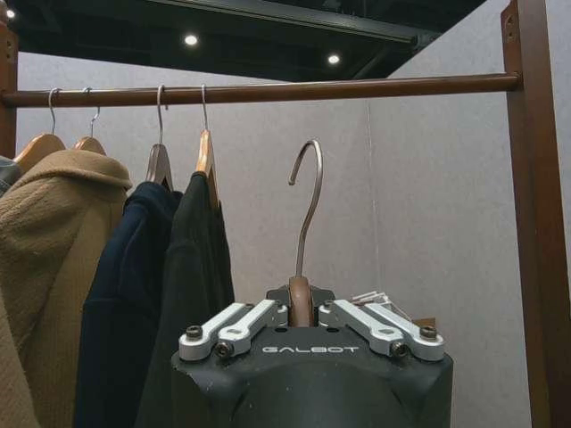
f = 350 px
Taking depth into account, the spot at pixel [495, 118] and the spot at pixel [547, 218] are 0.91 meters apart.
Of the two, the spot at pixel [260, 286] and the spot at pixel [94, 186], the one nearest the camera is the spot at pixel [94, 186].
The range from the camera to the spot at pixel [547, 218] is 0.45 meters.
